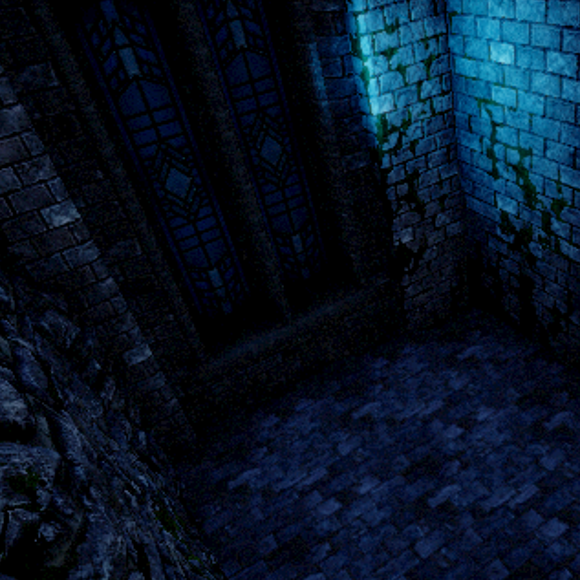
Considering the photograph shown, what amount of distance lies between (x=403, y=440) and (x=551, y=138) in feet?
11.0

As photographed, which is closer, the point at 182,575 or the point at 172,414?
the point at 182,575

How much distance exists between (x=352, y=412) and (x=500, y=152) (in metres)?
3.27

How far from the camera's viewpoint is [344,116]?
613cm

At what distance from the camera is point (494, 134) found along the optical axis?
5936mm

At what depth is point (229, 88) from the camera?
19.6 ft

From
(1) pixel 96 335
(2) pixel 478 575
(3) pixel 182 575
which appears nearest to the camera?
(3) pixel 182 575

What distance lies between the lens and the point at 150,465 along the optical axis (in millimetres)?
5809

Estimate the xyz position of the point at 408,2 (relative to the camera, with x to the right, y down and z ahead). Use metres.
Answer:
(1.16, -2.67, 5.60)

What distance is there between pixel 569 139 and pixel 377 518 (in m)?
3.90

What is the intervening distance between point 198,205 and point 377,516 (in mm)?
3559

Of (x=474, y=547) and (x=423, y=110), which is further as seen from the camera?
(x=423, y=110)

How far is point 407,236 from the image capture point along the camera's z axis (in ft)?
22.0

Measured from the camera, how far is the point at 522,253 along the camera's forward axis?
625 centimetres

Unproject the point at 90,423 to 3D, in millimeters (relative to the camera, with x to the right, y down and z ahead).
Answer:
(-1315, 944, 4329)

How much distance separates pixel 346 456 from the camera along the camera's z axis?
19.8 ft

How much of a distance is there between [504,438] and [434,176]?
2.98 m

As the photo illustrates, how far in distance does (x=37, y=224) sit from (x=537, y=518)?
487cm

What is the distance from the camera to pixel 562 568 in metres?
4.35

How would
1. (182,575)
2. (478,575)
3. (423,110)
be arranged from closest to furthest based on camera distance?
(182,575), (478,575), (423,110)

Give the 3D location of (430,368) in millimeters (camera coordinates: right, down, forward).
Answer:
(1728, 959, 6817)

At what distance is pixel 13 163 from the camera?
195 inches
